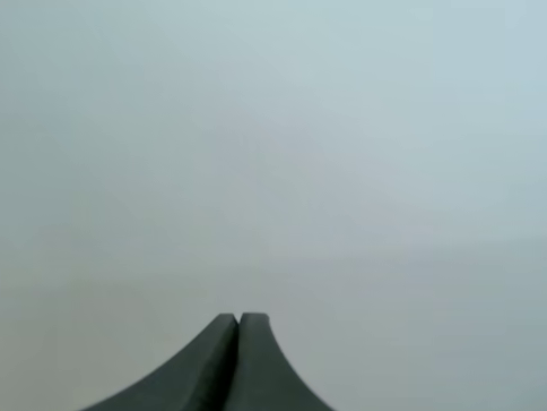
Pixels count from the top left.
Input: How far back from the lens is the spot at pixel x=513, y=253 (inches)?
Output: 18 inches
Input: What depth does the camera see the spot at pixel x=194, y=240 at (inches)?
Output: 18 inches
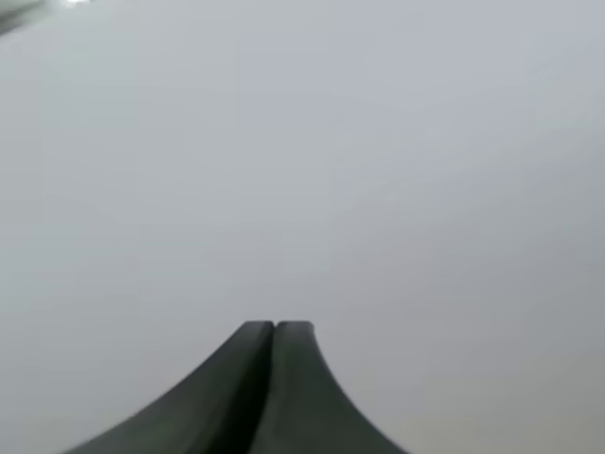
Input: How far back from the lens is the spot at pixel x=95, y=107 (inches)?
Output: 22 inches
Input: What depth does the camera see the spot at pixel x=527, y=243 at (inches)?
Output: 18 inches
